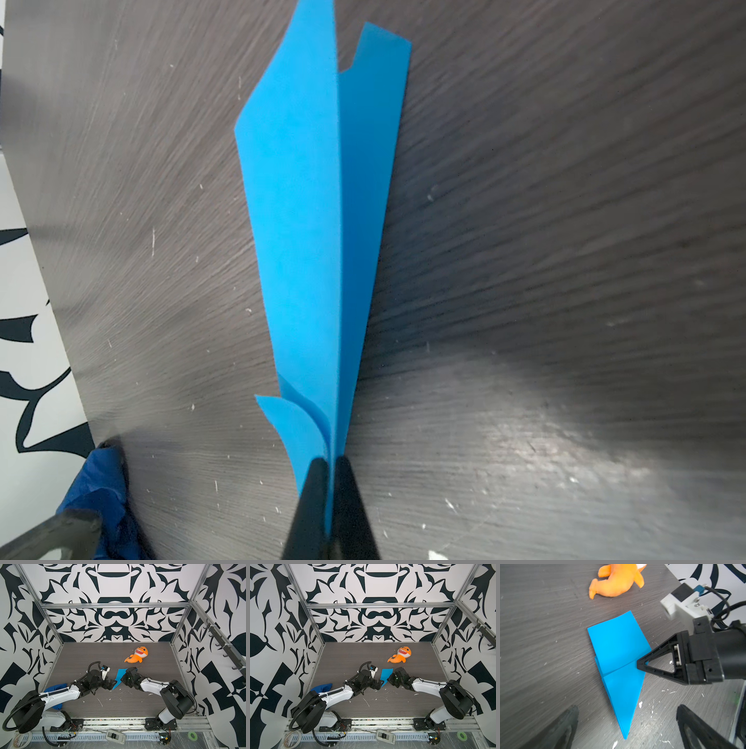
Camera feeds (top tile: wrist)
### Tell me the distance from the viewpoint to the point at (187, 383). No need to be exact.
Roughly 247 millimeters

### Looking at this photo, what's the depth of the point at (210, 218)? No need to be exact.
Roughly 186 millimeters

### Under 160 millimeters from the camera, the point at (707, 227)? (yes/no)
Yes

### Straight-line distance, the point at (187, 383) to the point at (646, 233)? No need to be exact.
Roughly 269 millimeters

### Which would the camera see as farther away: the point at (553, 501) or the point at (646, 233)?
The point at (553, 501)

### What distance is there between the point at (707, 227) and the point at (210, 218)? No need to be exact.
Roughly 194 millimeters

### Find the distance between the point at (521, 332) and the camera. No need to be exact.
Roughly 105 millimeters

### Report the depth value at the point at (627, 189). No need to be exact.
Roughly 85 millimeters

